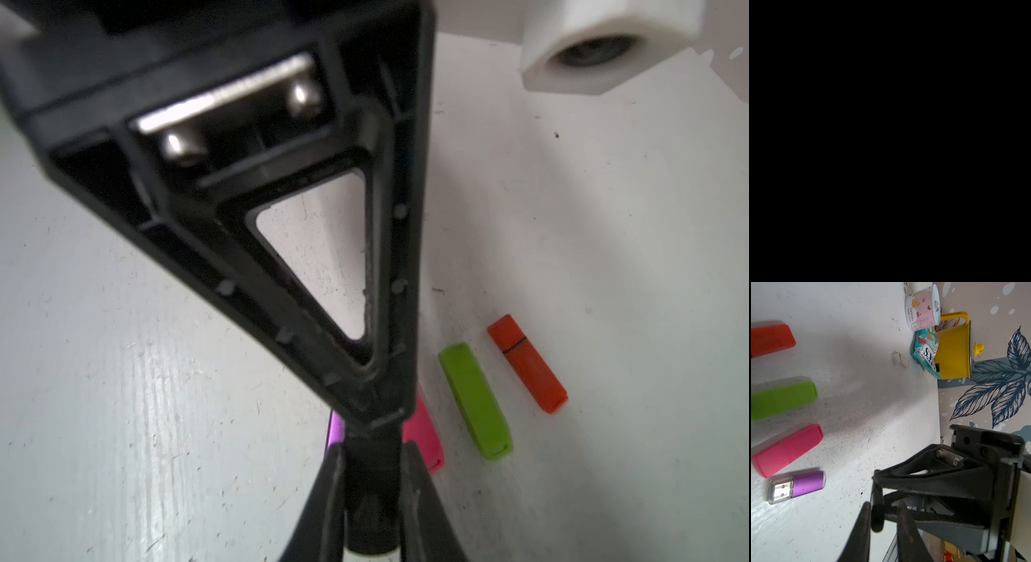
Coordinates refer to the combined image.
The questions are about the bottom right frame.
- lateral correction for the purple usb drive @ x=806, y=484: left
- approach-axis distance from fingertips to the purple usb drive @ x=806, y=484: 0.040 m
